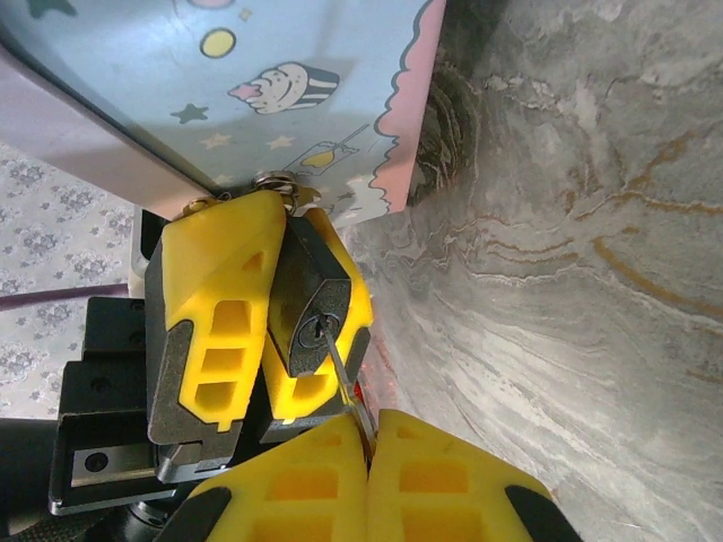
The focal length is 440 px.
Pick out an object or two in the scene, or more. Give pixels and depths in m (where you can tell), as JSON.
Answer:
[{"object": "cartoon tin", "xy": [227, 79]}, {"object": "desk", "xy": [588, 283], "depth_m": 0.097}, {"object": "key", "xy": [337, 356]}]

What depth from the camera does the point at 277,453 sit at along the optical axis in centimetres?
7.4

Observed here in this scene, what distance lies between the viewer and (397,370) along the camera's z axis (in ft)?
1.064

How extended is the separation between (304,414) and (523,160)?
95mm

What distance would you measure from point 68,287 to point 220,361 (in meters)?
0.726

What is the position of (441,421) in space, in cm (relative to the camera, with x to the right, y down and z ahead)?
(4.3, 8.3, 24.3)

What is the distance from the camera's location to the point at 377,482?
0.064 metres

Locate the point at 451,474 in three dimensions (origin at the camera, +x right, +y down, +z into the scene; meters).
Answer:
(0.014, 0.033, 0.071)

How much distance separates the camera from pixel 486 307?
150 millimetres

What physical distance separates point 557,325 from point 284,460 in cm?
7.6

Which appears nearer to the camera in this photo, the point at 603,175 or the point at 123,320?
the point at 603,175

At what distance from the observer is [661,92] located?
6.9 cm

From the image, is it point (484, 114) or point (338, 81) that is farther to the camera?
point (484, 114)

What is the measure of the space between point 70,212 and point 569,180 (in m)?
0.812

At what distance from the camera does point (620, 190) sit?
0.268 feet

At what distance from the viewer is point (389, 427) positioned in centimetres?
8.3

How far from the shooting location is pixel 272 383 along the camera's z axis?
12.8 centimetres

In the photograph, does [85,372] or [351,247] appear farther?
[351,247]
